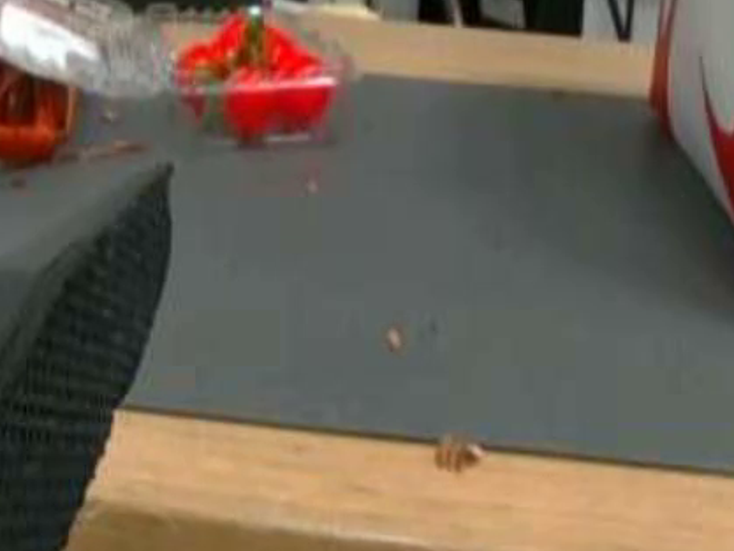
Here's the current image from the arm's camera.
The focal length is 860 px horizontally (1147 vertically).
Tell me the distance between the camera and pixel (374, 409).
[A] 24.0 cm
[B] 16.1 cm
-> A
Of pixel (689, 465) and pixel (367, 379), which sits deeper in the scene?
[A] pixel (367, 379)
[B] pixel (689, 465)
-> A
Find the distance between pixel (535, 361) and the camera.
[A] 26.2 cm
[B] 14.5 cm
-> A
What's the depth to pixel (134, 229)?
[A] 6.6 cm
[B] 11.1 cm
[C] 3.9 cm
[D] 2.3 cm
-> B
